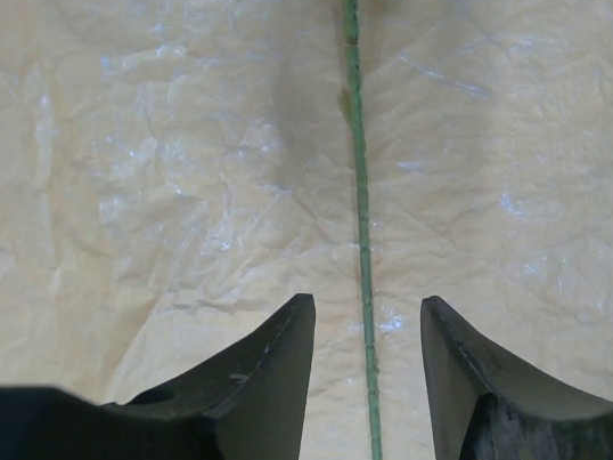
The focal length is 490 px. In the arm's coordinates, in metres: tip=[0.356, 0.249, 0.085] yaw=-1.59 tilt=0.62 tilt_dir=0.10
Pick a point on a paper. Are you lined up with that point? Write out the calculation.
Paper: at (604, 103)
Spot straight below the gripper: (382, 240)
Offset right in the picture ≈ 0.092 m
Offset up in the picture ≈ 0.060 m
Picture right, in the arm's axes = (cos(yaw), sin(yaw)) = (cos(-1.59), sin(-1.59)) = (-0.019, -1.000)
Picture up, in the arm's axes = (-sin(yaw), cos(yaw)) = (1.000, -0.019)
Move = offset right * picture right + offset up * picture up = 0.092 * (-0.019, -1.000) + 0.060 * (1.000, -0.019) = (0.058, -0.093) m
Goal = tip + move = (0.356, 0.249) + (0.058, -0.093) = (0.414, 0.156) m
Length of the move = sqrt(0.058^2 + (-0.093)^2) = 0.110 m
Lined up (within 0.02 m)? 0.110 >= 0.02, so no
